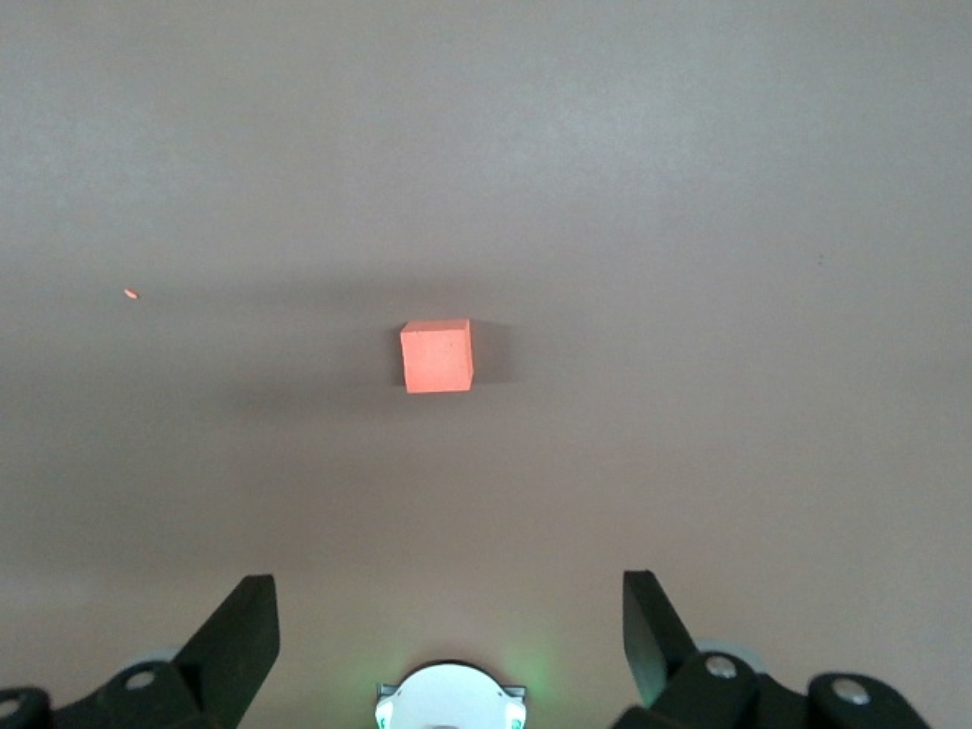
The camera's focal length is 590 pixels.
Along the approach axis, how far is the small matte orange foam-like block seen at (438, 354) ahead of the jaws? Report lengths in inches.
15.6 inches along the approach axis.
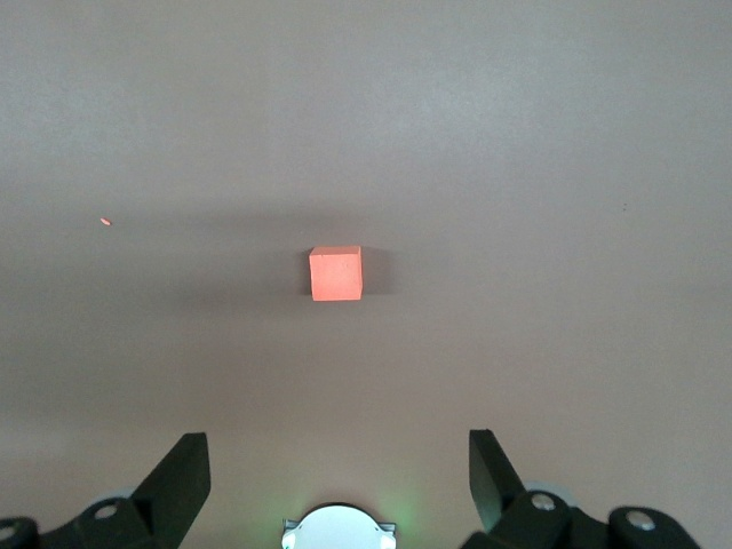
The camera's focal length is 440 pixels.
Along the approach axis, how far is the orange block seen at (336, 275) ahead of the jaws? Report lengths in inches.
15.6 inches along the approach axis.
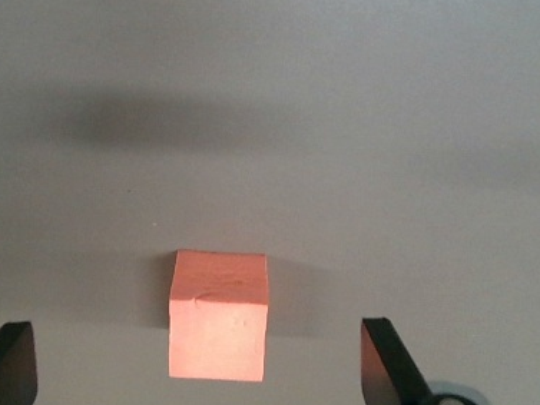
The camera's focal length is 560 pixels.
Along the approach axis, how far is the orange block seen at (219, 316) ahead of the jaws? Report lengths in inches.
6.7 inches along the approach axis.
